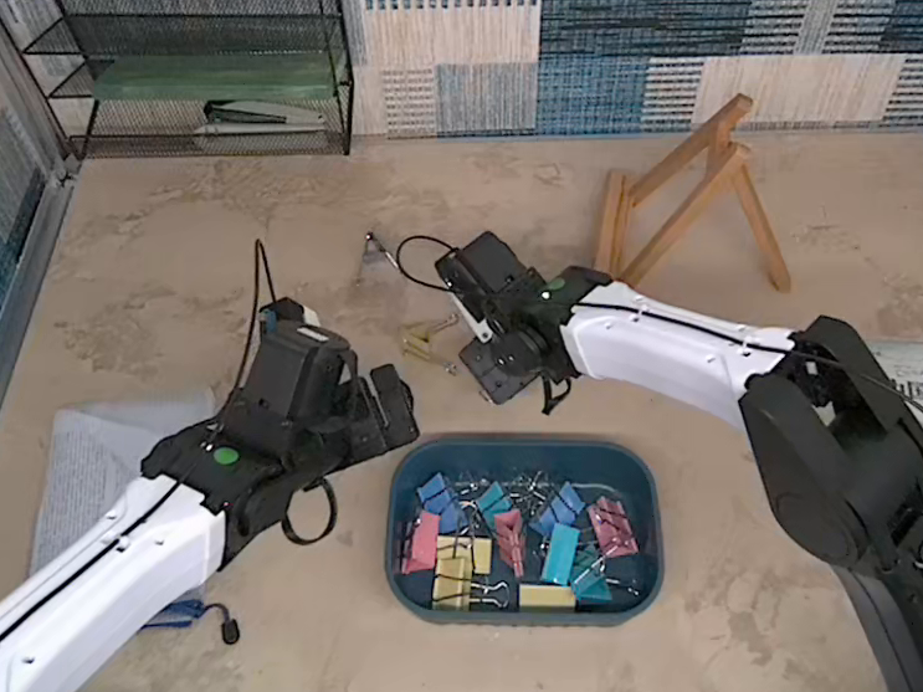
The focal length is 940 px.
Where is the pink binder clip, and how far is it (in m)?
(609, 514), 0.882 m
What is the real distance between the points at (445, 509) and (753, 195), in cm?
44.2
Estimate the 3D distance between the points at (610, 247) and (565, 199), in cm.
12.6
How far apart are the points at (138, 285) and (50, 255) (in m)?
0.13
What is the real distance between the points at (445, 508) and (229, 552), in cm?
33.7
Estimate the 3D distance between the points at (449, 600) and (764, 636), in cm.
28.4
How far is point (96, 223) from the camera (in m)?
1.15
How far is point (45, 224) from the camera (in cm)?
121.0
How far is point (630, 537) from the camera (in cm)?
88.6
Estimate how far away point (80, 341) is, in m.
1.04
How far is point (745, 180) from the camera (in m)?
0.95
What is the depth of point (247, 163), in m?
1.21
